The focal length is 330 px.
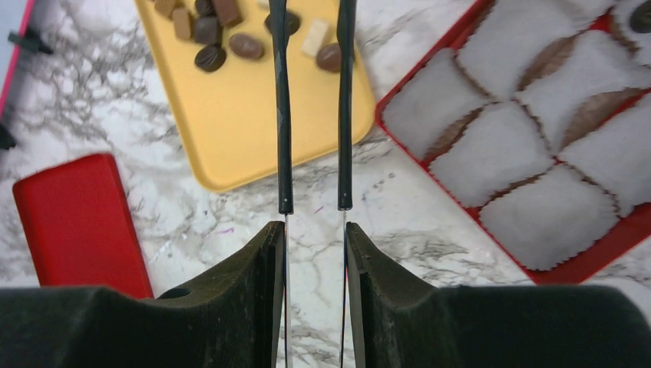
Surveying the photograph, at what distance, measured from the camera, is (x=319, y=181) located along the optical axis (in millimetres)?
351

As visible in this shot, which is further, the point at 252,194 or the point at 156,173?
the point at 156,173

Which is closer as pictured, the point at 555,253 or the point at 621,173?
the point at 621,173

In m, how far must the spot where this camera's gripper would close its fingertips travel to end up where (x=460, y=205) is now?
0.197

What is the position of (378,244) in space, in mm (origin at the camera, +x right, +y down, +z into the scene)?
(52, 60, 340)

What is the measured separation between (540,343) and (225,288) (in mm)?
61

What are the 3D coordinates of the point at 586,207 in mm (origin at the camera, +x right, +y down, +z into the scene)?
(218, 18, 277)

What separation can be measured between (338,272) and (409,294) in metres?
0.295

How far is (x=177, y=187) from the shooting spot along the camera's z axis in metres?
0.408

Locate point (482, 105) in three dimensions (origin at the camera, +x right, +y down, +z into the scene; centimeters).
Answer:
(13.5, -7.0, 28.8)

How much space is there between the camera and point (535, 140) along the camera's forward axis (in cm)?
28.1

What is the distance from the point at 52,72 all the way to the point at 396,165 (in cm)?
47.7

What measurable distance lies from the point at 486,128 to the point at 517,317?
29.6cm

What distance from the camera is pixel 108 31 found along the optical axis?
0.411m

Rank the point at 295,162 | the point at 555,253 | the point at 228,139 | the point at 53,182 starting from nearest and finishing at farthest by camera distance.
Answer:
the point at 555,253, the point at 295,162, the point at 228,139, the point at 53,182

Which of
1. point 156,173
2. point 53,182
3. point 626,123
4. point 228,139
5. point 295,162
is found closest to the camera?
point 626,123

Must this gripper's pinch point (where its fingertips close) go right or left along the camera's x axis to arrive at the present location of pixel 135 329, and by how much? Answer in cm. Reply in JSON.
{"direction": "left", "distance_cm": 1.7}

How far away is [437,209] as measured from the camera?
0.319 m

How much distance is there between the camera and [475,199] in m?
0.301

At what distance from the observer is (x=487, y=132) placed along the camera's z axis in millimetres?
294

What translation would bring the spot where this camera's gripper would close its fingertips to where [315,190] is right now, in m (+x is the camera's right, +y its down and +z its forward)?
(-0.007, -0.014, 0.204)

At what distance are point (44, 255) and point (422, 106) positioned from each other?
575 mm

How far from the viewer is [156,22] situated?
385 millimetres

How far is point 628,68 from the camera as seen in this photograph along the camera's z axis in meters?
0.248

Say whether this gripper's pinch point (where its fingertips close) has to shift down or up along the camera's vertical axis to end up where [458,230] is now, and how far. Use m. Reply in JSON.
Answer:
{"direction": "down", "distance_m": 0.023}

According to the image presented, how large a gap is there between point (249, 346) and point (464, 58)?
0.285 metres

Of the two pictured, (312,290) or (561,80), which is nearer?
(561,80)
